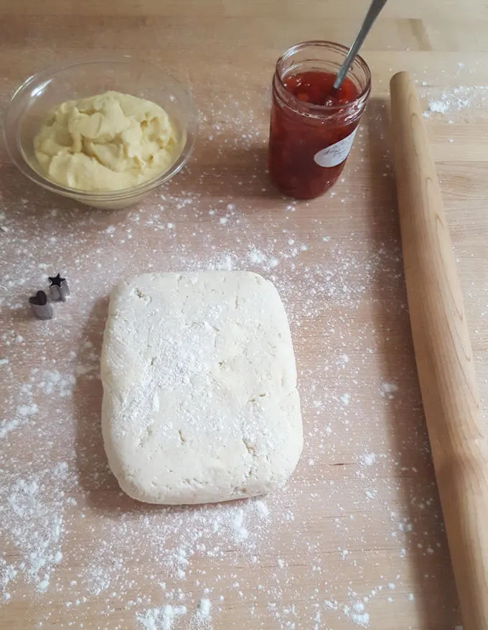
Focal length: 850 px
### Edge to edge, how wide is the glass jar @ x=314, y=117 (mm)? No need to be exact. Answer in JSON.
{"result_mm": 64}

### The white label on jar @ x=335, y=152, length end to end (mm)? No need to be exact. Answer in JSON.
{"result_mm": 38}

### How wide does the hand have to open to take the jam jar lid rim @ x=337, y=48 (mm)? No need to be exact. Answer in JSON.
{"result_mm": 72}

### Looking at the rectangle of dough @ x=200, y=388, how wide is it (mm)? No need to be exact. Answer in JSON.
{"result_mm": 155}

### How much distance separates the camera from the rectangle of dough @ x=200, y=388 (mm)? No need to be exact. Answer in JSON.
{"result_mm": 581}

